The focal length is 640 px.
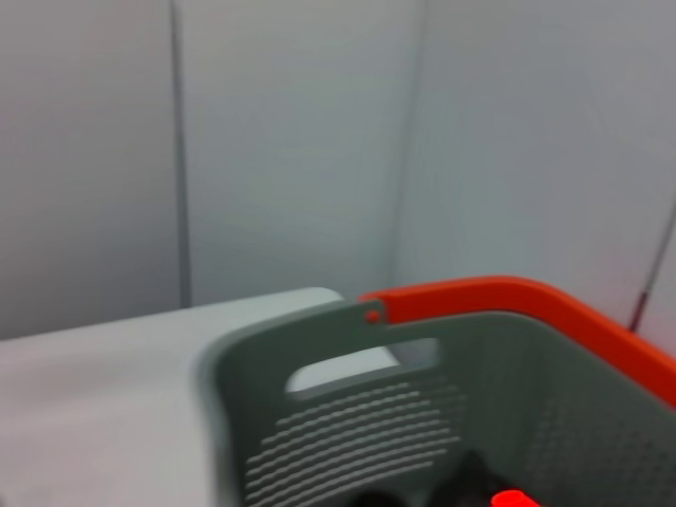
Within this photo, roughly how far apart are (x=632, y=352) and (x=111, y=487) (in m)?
0.392

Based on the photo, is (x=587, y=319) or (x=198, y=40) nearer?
(x=587, y=319)

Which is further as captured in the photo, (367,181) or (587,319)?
(367,181)

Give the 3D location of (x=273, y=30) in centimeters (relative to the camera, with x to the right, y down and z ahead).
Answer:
(-7.7, -24.5, 69.3)

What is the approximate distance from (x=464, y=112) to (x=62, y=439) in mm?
480

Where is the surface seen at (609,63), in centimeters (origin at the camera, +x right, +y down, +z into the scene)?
(18.8, -13.7, 45.7)

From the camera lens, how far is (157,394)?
60.2cm

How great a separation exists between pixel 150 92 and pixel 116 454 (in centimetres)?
37.2

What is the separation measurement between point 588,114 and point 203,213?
45.3cm

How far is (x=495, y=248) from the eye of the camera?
1.997 feet

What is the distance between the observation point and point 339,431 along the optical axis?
17.03 inches

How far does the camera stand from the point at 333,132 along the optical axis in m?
0.765

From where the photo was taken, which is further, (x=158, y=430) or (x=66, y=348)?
(x=66, y=348)

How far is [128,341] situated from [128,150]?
0.682 ft

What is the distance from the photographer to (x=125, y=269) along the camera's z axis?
2.506 ft

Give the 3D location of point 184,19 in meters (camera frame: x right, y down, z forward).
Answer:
(-0.164, -0.244, 0.662)

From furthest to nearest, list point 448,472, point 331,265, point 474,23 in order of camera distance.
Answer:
point 331,265 > point 474,23 > point 448,472

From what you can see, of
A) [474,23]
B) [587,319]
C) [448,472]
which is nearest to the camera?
[587,319]

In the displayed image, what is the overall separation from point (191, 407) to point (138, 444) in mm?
59

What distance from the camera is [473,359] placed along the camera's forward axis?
45.3 centimetres

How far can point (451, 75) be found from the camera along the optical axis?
2.197 ft

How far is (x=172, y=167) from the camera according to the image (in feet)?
2.388

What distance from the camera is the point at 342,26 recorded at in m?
0.713
